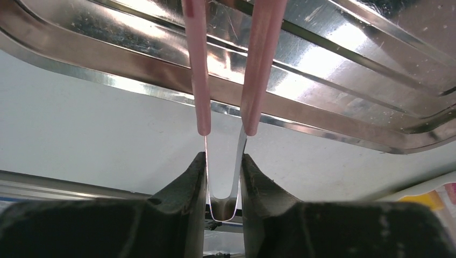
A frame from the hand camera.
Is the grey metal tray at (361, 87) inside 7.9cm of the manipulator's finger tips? no
